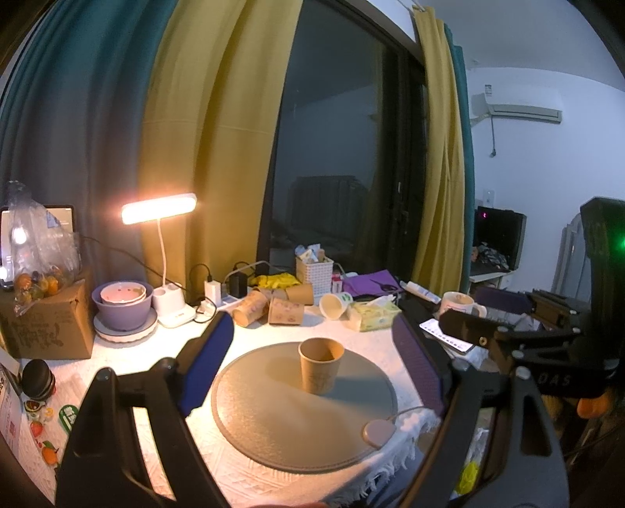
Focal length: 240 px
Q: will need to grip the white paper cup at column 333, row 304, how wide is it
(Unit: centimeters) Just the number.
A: 6.9
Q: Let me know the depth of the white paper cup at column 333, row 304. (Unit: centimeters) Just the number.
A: 62.5
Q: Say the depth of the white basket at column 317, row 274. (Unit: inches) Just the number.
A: 29.4
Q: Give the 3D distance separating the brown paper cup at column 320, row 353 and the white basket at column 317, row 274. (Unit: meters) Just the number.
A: 0.375
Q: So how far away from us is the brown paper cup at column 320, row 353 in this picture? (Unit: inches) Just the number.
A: 15.3
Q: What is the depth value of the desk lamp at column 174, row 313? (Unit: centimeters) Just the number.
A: 52.9
